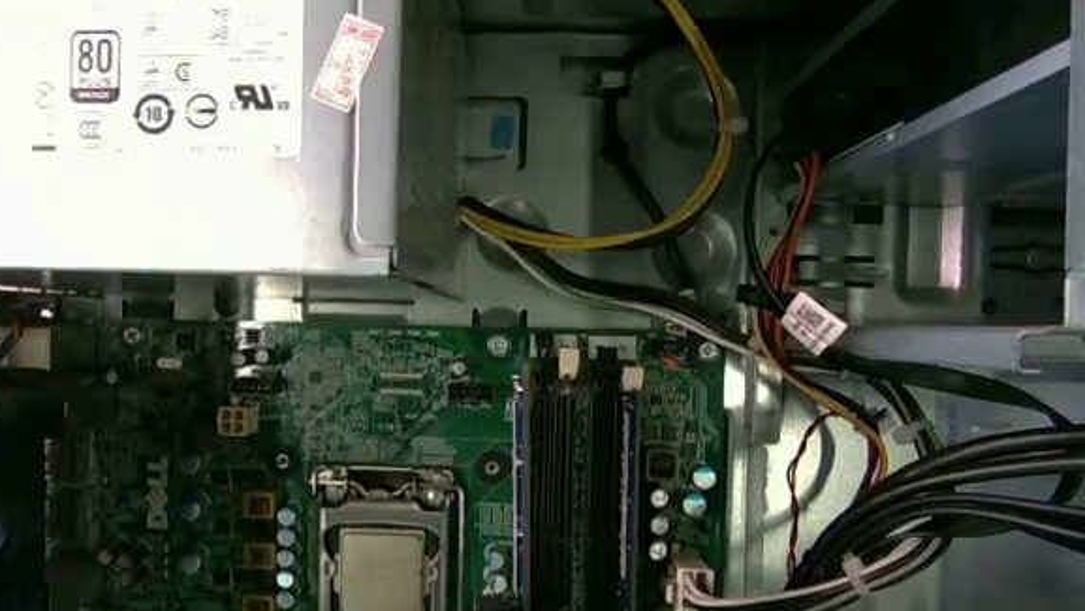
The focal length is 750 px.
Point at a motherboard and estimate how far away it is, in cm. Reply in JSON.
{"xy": [292, 506], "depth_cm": 26.4}
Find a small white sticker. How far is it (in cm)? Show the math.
Pixel: (356, 44)
Edges: (330, 105), (363, 19)
Apparent size = √((363 − 330)² + (105 − 19)²) = 92 px
Actual size ≈ 1.5 cm
Depth = focal length × actual size / apparent size = 750 × 1.5 / 92 = 12.2 cm
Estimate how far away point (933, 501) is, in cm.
18.9
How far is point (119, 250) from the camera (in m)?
0.12
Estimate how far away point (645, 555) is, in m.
0.25
